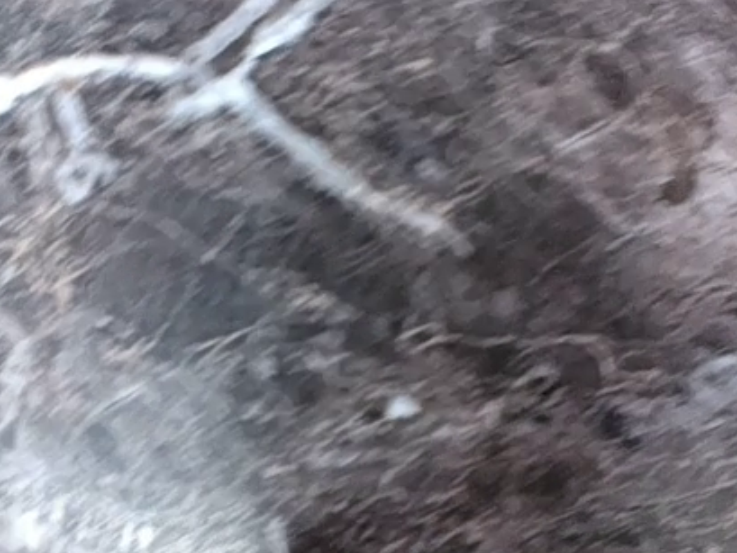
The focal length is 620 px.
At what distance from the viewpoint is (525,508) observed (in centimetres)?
9.3

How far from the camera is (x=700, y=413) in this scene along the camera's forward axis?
0.297 ft

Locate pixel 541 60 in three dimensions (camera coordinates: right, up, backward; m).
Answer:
(0.027, 0.034, -0.092)

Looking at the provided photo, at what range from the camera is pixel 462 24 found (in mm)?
92

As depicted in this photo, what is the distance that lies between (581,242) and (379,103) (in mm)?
38

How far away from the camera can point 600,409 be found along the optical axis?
3.62 inches

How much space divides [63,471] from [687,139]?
12.2cm

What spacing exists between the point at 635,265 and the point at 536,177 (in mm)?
21

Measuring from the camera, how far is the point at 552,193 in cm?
9.2

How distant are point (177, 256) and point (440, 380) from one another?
46 millimetres

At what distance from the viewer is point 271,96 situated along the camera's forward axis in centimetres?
9.5

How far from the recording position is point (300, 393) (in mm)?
95

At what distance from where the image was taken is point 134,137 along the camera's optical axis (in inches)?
3.80

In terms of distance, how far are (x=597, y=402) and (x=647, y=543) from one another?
0.092 ft

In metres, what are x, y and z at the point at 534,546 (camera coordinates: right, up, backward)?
(0.028, -0.045, -0.093)

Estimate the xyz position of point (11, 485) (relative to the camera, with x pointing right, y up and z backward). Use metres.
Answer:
(-0.069, -0.040, -0.100)

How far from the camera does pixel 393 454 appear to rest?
3.72 inches
